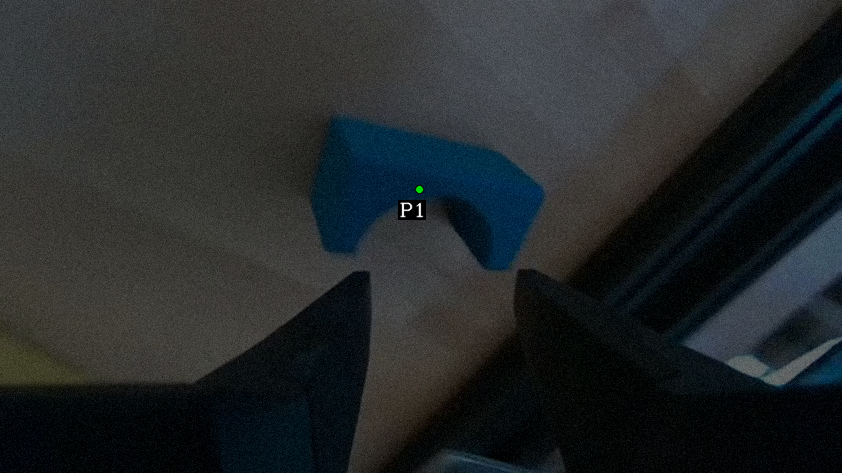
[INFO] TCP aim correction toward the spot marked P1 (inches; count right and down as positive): -0.2, -0.8
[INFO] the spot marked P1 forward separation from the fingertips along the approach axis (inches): 0.8
